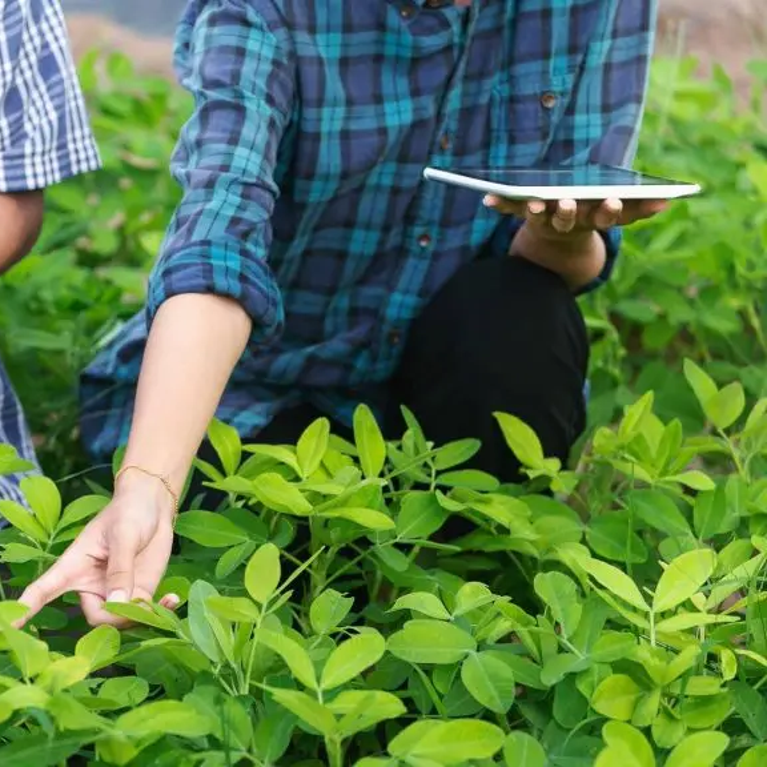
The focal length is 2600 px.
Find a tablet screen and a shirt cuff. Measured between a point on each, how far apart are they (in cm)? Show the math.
Tablet screen: at (565, 176), depth ≈ 234.4 cm
Shirt cuff: at (221, 282), depth ≈ 229.2 cm
Difference in the image plane ≈ 32.8 cm
Depth difference = 234.4 − 229.2 = 5.2 cm
Straight-line distance = √(difference in the image plane² + depth difference²) = √(32.8² + 5.2²) = 33.2 cm
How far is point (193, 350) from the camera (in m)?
2.263
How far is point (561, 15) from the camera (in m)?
2.480
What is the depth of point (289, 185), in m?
2.549
